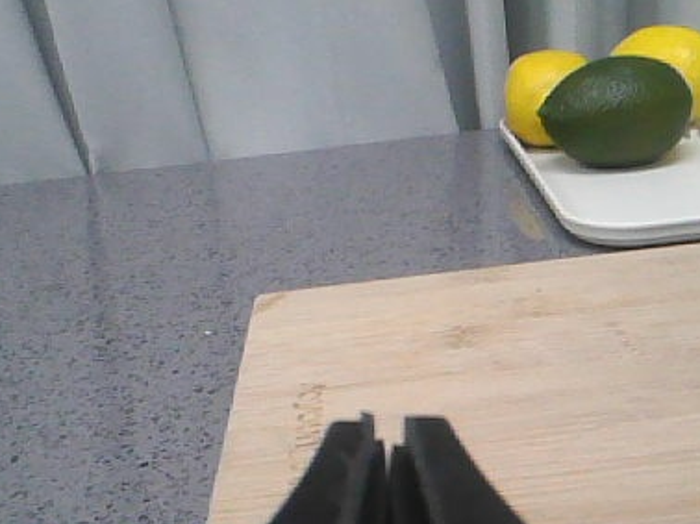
Between the point at (252, 360) and the point at (660, 345), how far is it, in millimetres? I'd say 139 mm.
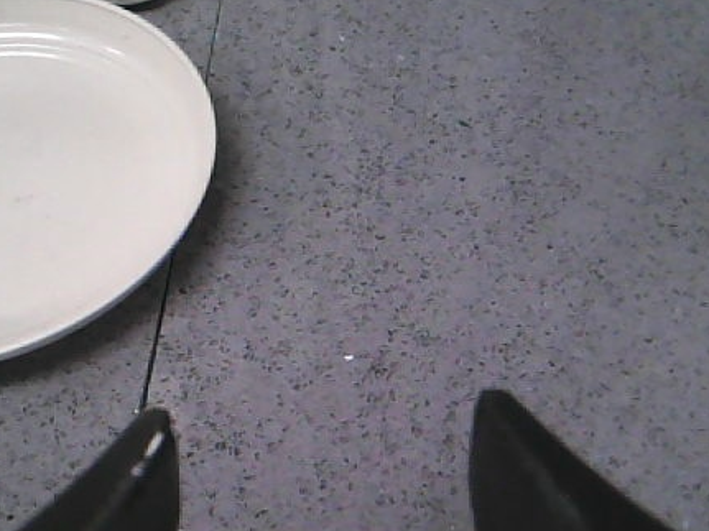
Between the point at (658, 120) and the point at (509, 508), how far is it, in millimetres? I'd say 311 mm.
